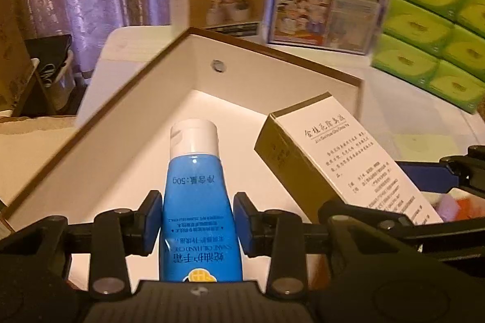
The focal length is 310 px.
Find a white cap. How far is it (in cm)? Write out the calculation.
Position in the image: (191, 136)
Edge pixels: (170, 139), (217, 137)
Size in pixels = sqrt((217 - 170)^2 + (139 - 137)^2) = 47 px
Actual size ≈ 2.6 cm
Depth = focal length * actual size / size in pixels = 310 * 2.6 / 47 = 17.1 cm
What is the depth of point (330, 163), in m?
0.16
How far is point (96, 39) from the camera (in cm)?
156.9
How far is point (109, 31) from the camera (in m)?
1.53
